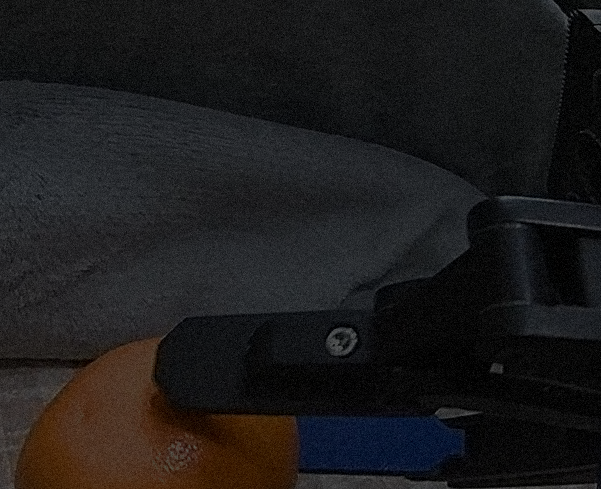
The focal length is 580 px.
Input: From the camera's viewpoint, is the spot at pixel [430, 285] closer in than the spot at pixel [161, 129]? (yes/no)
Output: yes
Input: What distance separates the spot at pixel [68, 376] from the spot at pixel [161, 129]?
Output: approximately 0.087 m
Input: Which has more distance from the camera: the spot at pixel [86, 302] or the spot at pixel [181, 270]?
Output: the spot at pixel [181, 270]
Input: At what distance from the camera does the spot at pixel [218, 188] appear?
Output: approximately 0.199 m
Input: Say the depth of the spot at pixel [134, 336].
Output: approximately 0.181 m
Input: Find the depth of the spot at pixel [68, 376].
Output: approximately 0.172 m
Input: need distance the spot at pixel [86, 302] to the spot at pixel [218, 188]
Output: approximately 0.062 m
